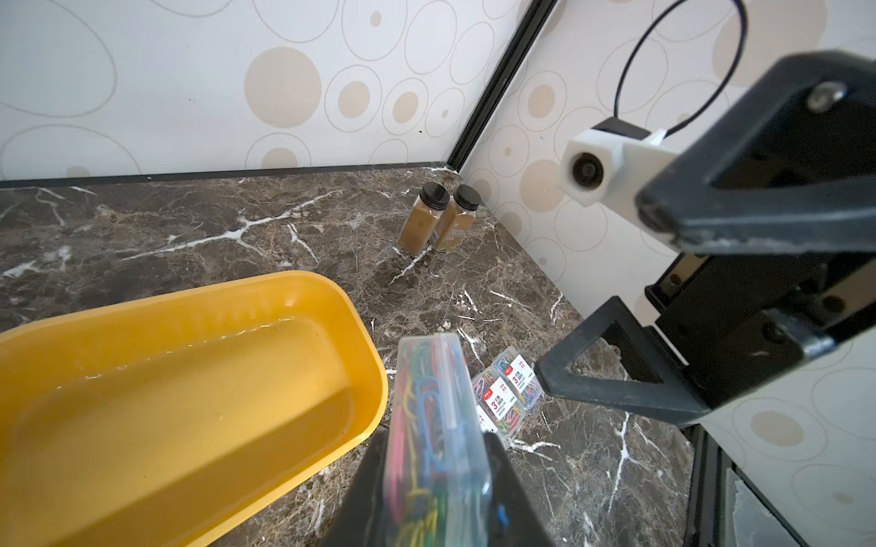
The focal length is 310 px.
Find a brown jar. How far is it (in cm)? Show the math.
Position in the image: (433, 198)
Endpoints: (407, 251), (440, 184)
Span in pixels = √((440 − 407)² + (251 − 184)²) = 75 px
Actual span ≈ 10.8 cm
Distance from the camera = focal length × actual span / span in pixels = 310 × 10.8 / 75 = 44.6 cm
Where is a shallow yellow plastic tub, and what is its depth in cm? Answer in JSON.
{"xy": [178, 403], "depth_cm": 25.1}
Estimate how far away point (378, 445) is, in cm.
8.0
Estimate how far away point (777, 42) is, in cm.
40.9
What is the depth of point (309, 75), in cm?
43.5
